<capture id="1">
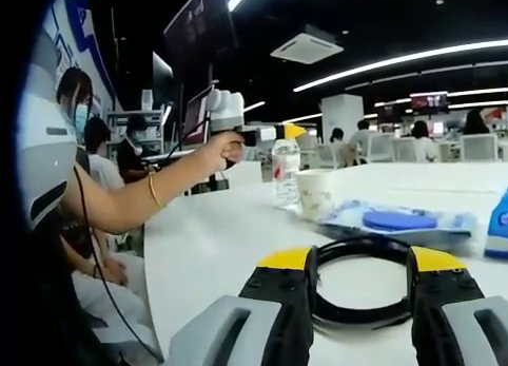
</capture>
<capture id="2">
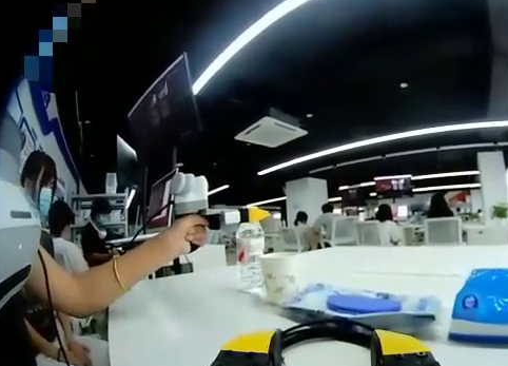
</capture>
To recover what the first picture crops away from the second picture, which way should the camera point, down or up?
up
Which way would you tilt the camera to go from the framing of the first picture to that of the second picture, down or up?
up
